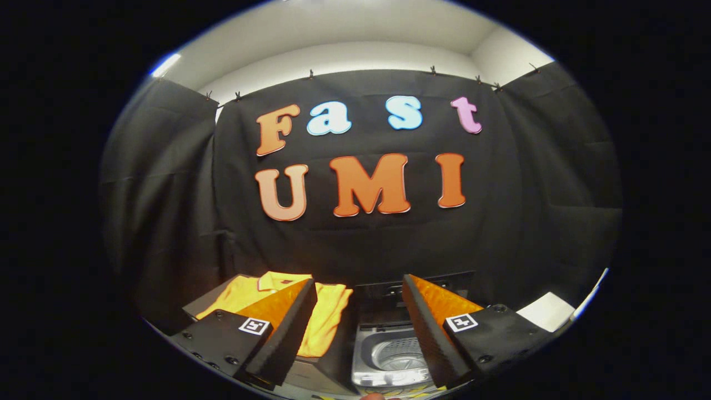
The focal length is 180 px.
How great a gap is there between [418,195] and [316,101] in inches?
35.44

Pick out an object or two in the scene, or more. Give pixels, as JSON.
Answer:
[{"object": "clothes", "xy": [328, 316]}, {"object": "washing machine", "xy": [389, 355]}]

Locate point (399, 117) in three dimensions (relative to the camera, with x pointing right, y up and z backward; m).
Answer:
(0.229, 0.572, -0.923)

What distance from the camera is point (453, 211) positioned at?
909 mm

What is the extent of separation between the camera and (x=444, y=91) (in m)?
0.898

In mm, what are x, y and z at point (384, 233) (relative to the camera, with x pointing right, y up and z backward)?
(123, -182, -917)

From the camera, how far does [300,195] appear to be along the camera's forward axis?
933mm

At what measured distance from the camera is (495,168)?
89.4 cm

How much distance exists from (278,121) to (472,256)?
1.569 metres

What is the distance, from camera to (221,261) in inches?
32.74

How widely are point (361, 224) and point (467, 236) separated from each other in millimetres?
641

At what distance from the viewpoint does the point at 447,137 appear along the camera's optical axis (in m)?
0.905

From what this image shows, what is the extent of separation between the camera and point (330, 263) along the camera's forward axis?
93.3cm

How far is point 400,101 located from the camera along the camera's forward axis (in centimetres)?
92.1

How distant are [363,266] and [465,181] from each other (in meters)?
0.800
